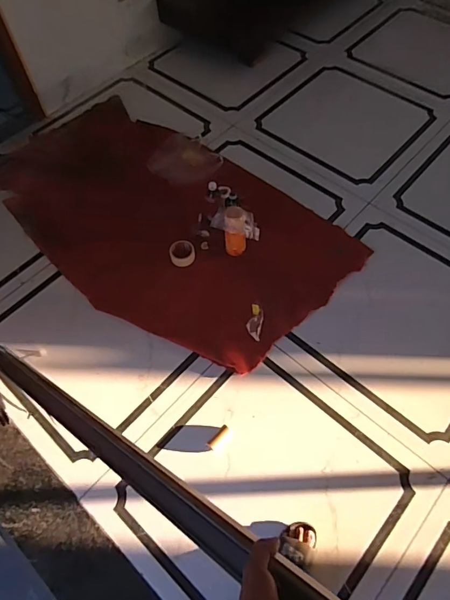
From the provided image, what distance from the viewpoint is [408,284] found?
169.5 centimetres

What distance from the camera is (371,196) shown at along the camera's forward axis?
186.9cm

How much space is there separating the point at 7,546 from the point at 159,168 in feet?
5.10

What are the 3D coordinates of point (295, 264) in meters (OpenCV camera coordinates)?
(0.269, -0.135, 1.661)

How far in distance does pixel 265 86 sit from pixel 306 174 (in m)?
0.83

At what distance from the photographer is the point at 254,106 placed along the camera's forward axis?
2.27 meters

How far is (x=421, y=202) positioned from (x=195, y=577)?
1.64 m

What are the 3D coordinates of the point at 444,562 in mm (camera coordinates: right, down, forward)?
(614, 732, 1215)

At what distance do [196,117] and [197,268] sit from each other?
36.79 inches

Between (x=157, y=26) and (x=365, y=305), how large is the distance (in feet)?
6.22

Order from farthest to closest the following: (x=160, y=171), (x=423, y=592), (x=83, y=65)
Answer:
(x=83, y=65), (x=160, y=171), (x=423, y=592)

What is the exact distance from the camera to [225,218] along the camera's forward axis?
5.271ft

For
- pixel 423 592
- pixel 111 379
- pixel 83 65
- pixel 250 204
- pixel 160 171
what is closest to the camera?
pixel 423 592

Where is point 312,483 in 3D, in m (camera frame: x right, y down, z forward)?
(0.271, 0.568, 1.347)

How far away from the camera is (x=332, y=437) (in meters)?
1.41

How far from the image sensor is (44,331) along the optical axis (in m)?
1.65

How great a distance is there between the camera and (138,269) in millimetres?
1718

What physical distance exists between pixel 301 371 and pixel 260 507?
17.90 inches

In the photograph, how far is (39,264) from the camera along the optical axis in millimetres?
1756

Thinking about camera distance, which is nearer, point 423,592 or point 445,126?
point 423,592

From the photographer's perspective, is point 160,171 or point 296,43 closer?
point 160,171

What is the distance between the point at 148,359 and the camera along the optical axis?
1557 millimetres
